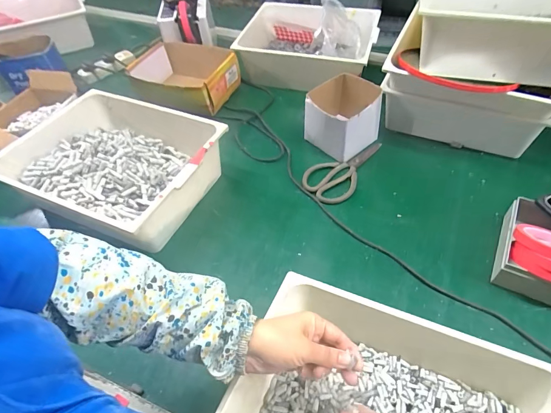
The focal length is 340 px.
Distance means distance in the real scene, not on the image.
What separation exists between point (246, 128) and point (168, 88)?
23.0 centimetres

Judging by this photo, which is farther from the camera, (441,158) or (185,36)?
(185,36)

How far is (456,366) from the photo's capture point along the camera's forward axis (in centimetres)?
42.0

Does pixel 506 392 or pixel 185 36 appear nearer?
pixel 506 392

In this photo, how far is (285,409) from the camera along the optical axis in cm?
43.8

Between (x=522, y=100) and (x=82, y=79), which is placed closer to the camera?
(x=522, y=100)

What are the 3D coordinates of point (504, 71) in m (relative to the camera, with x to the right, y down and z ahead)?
(0.404, -0.238, 0.564)

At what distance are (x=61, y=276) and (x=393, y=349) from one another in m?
0.400

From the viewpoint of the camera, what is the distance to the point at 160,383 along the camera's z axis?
1.640ft

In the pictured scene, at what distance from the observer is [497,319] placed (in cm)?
49.8

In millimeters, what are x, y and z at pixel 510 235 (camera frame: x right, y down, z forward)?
(390, 47, 528)

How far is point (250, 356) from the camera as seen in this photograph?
0.321 m

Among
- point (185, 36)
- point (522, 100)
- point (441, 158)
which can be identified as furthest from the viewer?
point (185, 36)

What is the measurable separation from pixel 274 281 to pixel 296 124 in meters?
0.427

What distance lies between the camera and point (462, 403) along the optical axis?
1.360ft

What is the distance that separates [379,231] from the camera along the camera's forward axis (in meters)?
0.621

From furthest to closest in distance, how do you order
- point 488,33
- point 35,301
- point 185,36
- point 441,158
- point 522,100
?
point 185,36 → point 441,158 → point 522,100 → point 488,33 → point 35,301

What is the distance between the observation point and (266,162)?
77.3 cm

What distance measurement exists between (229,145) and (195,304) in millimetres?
558

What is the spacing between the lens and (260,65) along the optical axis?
0.969 metres

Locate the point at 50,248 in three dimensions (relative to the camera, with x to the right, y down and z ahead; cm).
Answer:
(-19.3, 3.6, 31.0)

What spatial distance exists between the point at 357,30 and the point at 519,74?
0.436 metres

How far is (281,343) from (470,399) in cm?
28.9
